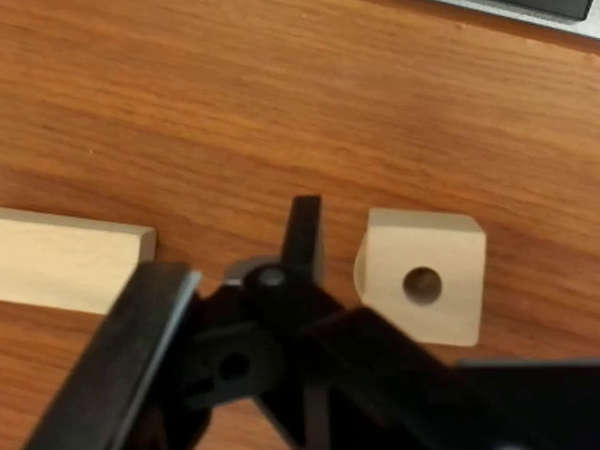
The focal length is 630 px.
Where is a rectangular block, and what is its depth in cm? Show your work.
Pixel: (45, 260)
Edges: (51, 306), (63, 216)
Size in the image = √((63 − 51)² + (306 − 216)²) = 91 px
Actual size ≈ 3.0 cm
Distance from the camera = focal length × actual size ÷ size in the image = 630 × 3.0 ÷ 91 = 20.8 cm
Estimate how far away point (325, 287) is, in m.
0.220
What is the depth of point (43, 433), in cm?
8.0
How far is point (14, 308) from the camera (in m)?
0.228
